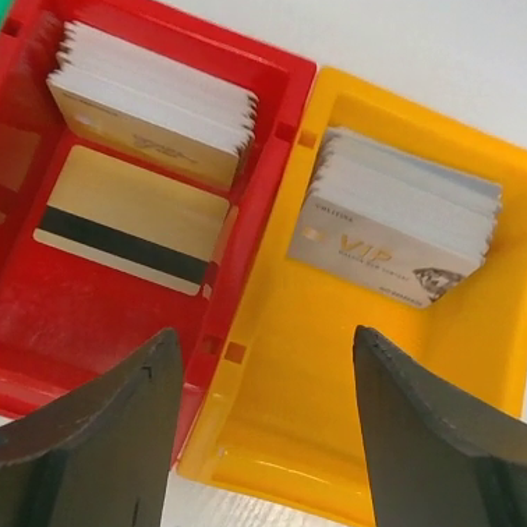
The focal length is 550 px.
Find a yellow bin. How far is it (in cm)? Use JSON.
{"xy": [276, 435], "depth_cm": 26.6}
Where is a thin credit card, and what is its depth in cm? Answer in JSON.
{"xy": [149, 226], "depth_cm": 27.6}
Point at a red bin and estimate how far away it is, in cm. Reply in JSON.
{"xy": [0, 321], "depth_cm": 26.2}
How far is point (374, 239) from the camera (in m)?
0.251
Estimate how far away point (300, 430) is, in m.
0.271
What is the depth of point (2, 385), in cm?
22.0
